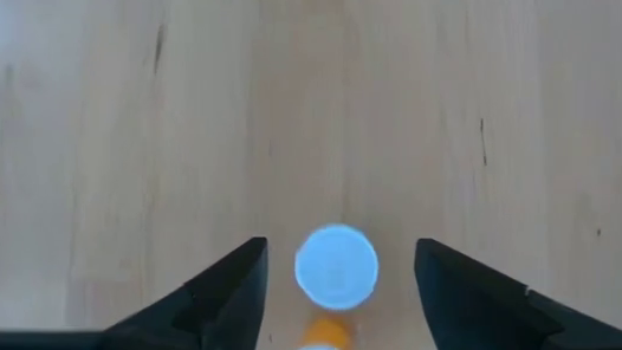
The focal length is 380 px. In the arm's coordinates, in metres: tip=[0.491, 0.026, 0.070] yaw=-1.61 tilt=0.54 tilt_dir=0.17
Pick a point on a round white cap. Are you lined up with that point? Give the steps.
Round white cap: at (337, 259)
Going straight down, the gripper lands at: (343, 259)
Offset right in the picture ≈ -0.001 m
Offset up in the picture ≈ 0.000 m
Picture right, in the arm's axes = (cos(yaw), sin(yaw)) = (cos(-1.61), sin(-1.61)) = (-0.039, -0.999)
Picture up, in the arm's axes = (-sin(yaw), cos(yaw)) = (0.999, -0.039)
Move = offset right × picture right + offset up × picture up = -0.001 × (-0.039, -0.999) + 0.000 × (0.999, -0.039) = (0.000, 0.001) m
Goal = tip + move = (0.491, 0.026) + (0.000, 0.001) = (0.491, 0.027) m
Length of the move = √(0.000² + 0.001²) = 0.001 m
Lined up (within 0.02 m)? 0.001 < 0.02, so yes
